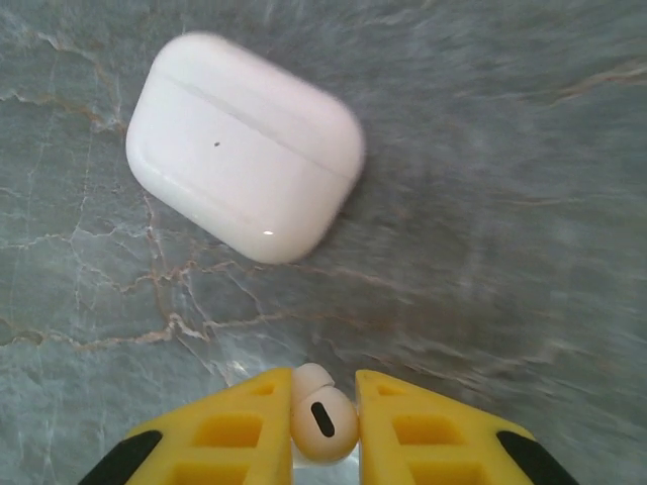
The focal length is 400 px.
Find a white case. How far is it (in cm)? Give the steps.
Pixel: (253, 152)
Endpoints: (141, 95), (341, 204)
Span in pixels = sqrt((341 - 141)**2 + (204 - 95)**2) = 228 px
True span ~ 5.7 cm
Distance from the camera = focal length * true span / span in pixels = 400 * 5.7 / 228 = 10.0 cm
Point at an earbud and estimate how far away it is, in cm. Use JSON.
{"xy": [325, 414], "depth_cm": 8.3}
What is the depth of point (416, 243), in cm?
10.3
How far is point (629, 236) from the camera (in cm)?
9.0
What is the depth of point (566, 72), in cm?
9.1
